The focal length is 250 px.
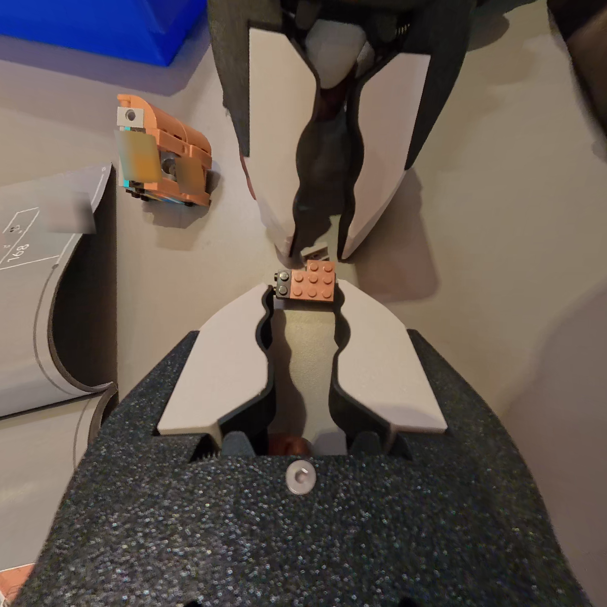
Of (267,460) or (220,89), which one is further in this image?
(220,89)

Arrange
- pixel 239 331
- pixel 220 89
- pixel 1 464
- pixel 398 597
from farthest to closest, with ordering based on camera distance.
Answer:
pixel 220 89, pixel 1 464, pixel 239 331, pixel 398 597

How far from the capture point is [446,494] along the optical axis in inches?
1.86

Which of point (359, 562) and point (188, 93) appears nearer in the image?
point (359, 562)

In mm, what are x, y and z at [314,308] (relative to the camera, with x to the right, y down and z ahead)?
(7, 3, 154)

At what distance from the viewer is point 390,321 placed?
0.097 metres

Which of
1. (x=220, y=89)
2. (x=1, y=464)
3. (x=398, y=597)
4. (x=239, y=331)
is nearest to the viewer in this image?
(x=398, y=597)

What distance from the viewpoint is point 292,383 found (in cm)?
14.3

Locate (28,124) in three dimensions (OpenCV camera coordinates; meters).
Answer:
(-0.223, -0.145, 0.207)

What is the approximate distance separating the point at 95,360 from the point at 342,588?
174mm

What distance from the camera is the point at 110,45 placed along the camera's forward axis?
0.210 m

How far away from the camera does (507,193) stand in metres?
0.166

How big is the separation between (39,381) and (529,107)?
34.1 cm

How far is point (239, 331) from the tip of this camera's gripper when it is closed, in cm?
6.0

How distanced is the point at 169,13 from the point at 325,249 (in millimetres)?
208

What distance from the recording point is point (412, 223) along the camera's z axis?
6.48 inches

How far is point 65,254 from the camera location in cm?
13.6

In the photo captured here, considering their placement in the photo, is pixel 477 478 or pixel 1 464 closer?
pixel 477 478

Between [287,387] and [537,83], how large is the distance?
0.281m

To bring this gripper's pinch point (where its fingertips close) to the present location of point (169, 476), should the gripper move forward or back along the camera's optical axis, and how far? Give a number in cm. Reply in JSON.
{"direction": "back", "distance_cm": 9.4}

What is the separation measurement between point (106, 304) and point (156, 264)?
0.128 feet

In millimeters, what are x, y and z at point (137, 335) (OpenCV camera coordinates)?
(-101, 20, 155)

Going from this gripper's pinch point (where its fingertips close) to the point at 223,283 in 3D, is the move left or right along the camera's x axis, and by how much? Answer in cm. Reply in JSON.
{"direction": "left", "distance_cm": 5.0}

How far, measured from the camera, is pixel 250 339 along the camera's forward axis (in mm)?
89

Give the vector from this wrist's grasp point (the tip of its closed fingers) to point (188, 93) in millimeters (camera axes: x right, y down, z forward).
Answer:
(-93, -161, 62)

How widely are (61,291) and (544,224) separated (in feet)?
1.018

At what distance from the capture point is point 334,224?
16.8 cm
